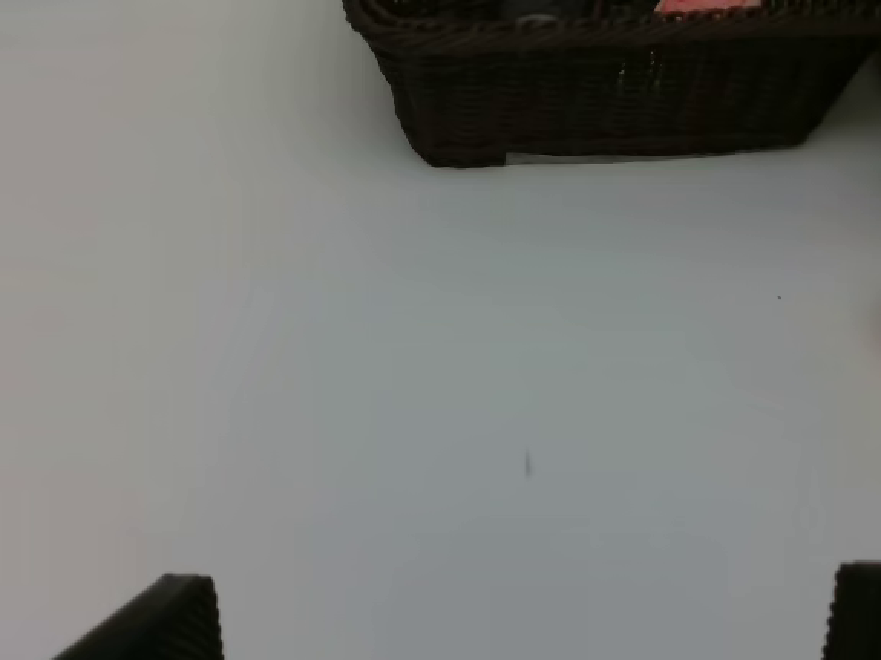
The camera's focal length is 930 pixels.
<question>Which way should I jog the tool to line it up with the dark brown basket at (733, 78), left or right?</question>
<answer>Right</answer>
